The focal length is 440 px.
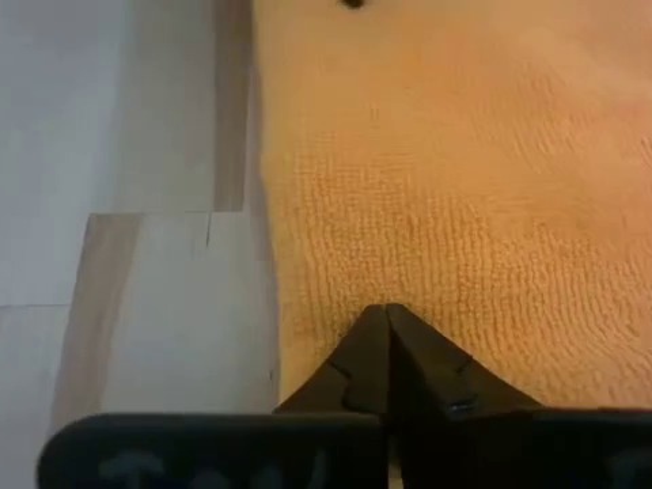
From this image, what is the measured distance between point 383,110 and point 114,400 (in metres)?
0.10

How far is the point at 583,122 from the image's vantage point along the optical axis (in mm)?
131

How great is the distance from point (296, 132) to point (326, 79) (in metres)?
0.02

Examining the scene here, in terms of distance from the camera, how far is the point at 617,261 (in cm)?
11.4

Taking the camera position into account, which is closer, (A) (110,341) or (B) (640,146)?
(A) (110,341)

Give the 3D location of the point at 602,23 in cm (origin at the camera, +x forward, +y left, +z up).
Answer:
(14.7, -9.5, 7.6)

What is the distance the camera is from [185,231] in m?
0.12

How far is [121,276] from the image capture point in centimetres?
11.4

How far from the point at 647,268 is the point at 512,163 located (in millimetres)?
44

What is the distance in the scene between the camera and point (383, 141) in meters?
0.12

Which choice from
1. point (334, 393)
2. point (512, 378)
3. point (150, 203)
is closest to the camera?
point (334, 393)

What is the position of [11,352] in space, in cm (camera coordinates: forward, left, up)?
(10.7, 7.6, -2.6)

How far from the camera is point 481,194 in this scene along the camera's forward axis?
4.69 inches

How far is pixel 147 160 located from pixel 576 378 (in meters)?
0.13

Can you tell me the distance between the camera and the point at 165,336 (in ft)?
0.35

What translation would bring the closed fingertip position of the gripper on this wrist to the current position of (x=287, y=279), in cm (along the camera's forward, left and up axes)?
(0.0, 2.3, 1.0)

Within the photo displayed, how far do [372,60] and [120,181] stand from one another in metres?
0.08

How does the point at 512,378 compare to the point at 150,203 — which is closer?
the point at 512,378

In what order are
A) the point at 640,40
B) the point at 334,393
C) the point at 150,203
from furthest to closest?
1. the point at 640,40
2. the point at 150,203
3. the point at 334,393

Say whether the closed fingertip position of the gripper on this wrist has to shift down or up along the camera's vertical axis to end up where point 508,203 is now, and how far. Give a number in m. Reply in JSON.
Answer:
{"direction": "up", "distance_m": 0.030}

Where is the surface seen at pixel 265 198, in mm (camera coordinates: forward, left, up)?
(120, 16, 12)

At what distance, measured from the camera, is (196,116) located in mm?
133

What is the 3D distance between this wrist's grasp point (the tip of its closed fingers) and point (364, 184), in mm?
37

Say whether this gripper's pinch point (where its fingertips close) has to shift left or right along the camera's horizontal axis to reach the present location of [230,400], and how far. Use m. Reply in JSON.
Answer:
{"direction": "left", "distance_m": 0.035}

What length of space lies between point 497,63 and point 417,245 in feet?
0.23

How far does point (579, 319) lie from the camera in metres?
0.11

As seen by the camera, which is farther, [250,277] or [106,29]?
[106,29]
